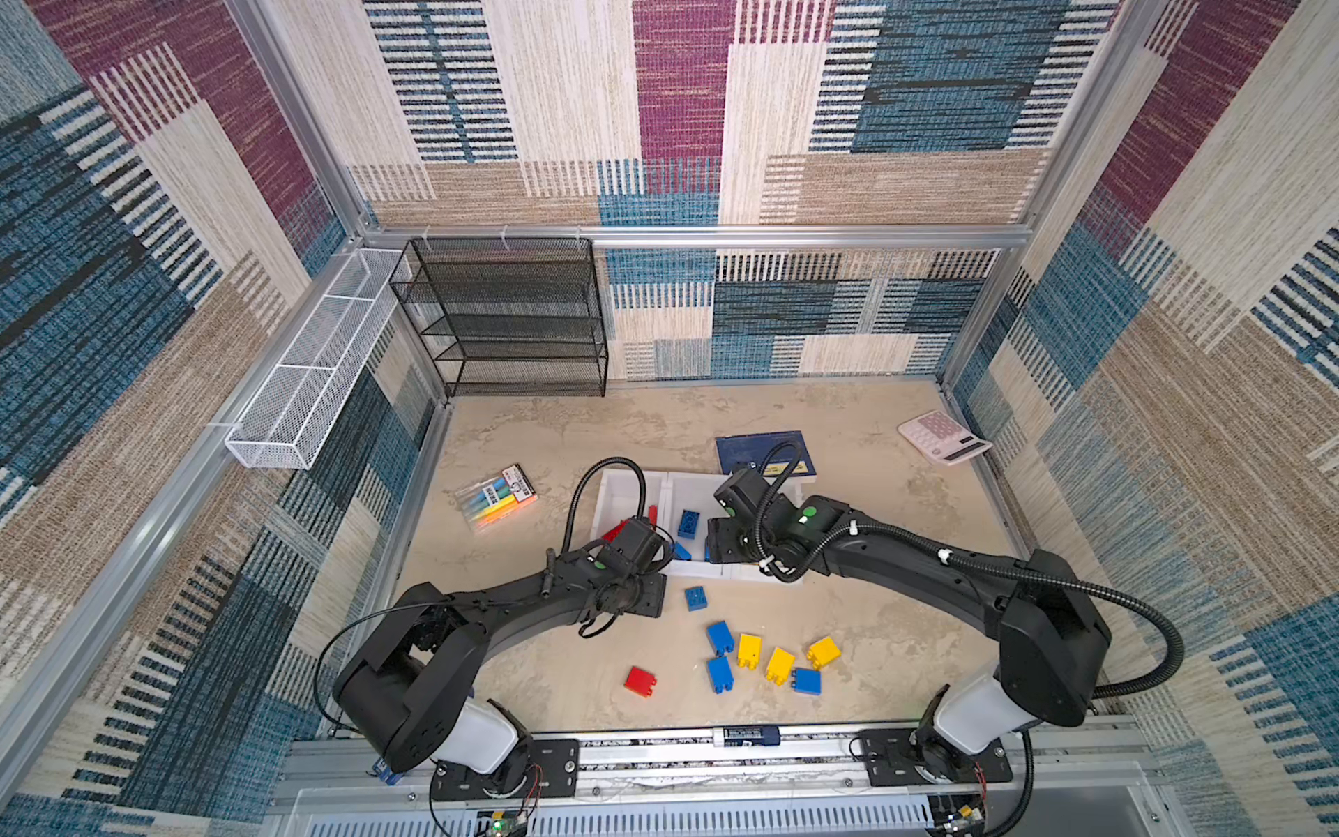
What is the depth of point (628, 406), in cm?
118.7
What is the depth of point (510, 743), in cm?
63.4
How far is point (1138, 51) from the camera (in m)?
0.738
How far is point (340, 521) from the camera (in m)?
0.895
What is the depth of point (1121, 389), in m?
0.783
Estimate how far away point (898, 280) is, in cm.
107.3
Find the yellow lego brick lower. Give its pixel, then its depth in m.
(780, 665), 0.816 m
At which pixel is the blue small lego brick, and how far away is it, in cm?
(696, 597), 89.0 cm
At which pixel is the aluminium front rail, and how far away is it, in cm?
(610, 766), 76.2 cm
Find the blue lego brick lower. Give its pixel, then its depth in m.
(722, 679), 0.807 m
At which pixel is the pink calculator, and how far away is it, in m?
(950, 442), 1.088 m
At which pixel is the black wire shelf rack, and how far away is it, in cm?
(492, 315), 111.2 cm
